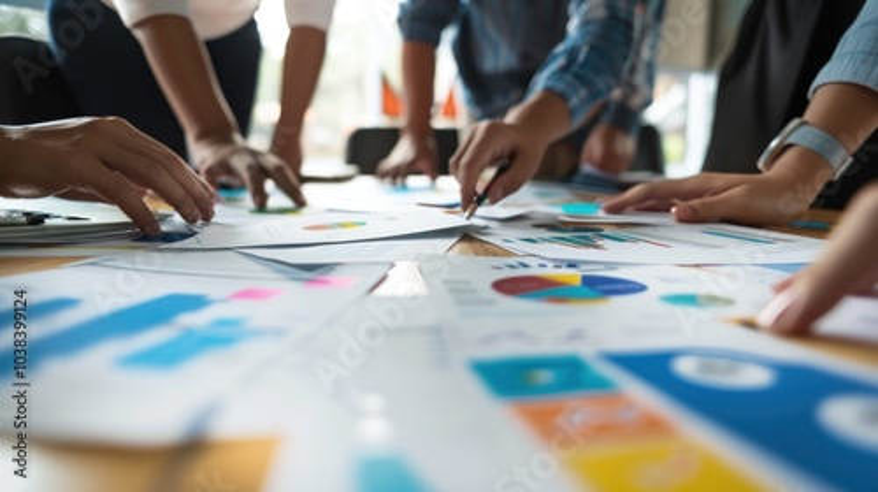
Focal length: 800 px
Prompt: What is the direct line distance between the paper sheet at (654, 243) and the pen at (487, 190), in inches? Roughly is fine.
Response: 8 inches

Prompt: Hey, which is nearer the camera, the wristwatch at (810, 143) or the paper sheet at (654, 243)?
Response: the paper sheet

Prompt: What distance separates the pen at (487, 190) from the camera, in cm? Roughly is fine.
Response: 70 centimeters

